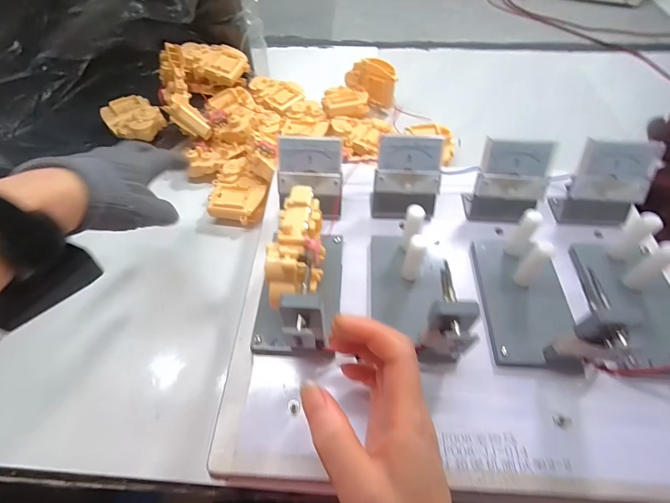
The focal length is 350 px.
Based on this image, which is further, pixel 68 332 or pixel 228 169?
pixel 228 169

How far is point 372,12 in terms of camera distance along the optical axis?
86.3 cm

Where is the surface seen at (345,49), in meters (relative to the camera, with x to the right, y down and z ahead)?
(0.023, -0.433, 0.746)

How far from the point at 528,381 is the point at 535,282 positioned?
86 mm

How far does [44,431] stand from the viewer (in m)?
0.310

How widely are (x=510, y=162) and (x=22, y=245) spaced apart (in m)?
0.384

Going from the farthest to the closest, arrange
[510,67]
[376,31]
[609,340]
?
[376,31] → [510,67] → [609,340]

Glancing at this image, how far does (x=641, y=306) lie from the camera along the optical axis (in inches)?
11.69

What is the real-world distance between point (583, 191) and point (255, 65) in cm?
54.3

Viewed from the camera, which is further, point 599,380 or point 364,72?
point 364,72

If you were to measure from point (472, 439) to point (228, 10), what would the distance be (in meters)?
0.653

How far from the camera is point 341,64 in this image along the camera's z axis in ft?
2.294

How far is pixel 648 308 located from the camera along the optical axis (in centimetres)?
29.5

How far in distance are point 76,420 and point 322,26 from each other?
2.840 feet

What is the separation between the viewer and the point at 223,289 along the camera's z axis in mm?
396

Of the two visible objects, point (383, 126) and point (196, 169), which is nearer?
point (196, 169)

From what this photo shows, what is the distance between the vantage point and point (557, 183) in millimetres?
385

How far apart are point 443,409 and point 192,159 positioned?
43.1 cm

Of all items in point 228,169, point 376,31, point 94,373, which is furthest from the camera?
point 376,31

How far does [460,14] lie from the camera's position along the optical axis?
83.8 centimetres

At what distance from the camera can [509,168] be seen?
0.337m

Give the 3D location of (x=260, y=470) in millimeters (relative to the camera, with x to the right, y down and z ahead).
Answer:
(-51, 150, 238)

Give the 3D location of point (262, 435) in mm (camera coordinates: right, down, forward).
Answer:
(-52, 133, 250)
